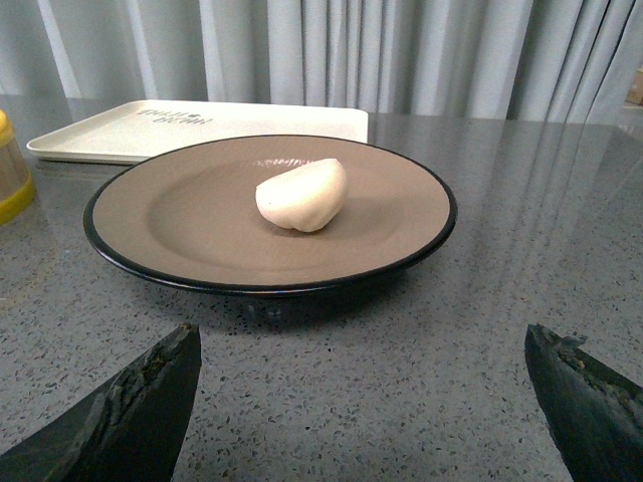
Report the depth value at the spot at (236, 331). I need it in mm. Depth: 210 mm.
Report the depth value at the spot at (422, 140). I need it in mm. Depth: 543 mm.
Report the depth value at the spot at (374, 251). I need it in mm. Depth: 206 mm.
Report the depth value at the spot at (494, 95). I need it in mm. Depth: 648 mm.
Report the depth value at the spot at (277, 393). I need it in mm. Depth: 177 mm.
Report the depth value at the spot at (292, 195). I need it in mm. Depth: 233 mm.
